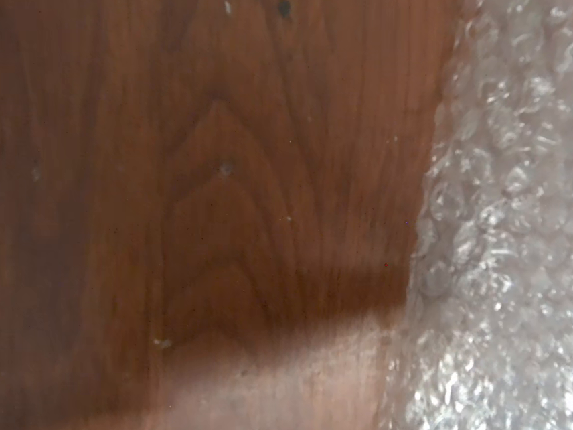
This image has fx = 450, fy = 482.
From where the picture was taken, point (x=122, y=331) is about 4 inches away.
In this image, the depth of point (x=337, y=151) is roughly 4 inches.
Point (x=70, y=390) lies at a distance from point (x=53, y=267) of about 1 inch.
Measured from the camera, point (x=70, y=390) is 5 inches away.
Point (x=493, y=232) has a depth from the camera of 4 inches.
